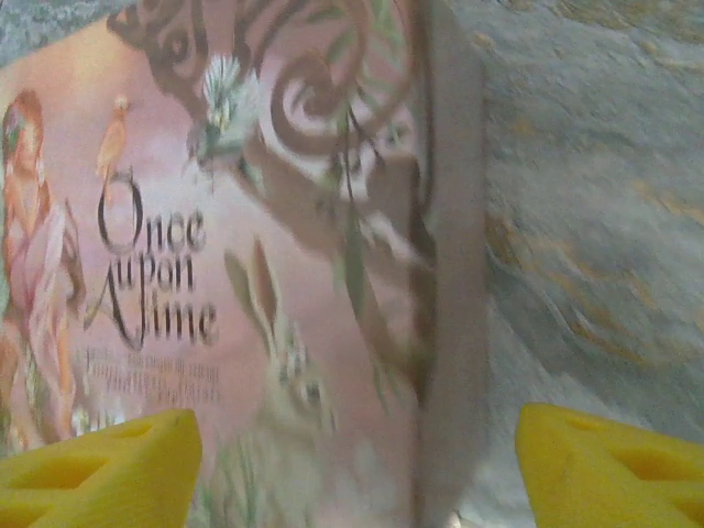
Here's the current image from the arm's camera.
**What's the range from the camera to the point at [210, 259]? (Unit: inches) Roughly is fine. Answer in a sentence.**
In camera coordinates, the point at [210, 259] has a depth of 5 in.

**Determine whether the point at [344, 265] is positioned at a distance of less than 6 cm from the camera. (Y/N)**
N

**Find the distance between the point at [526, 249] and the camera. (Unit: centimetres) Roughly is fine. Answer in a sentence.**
The z-distance from the camera to the point at [526, 249] is 16 cm.

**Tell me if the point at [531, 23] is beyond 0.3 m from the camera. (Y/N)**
N

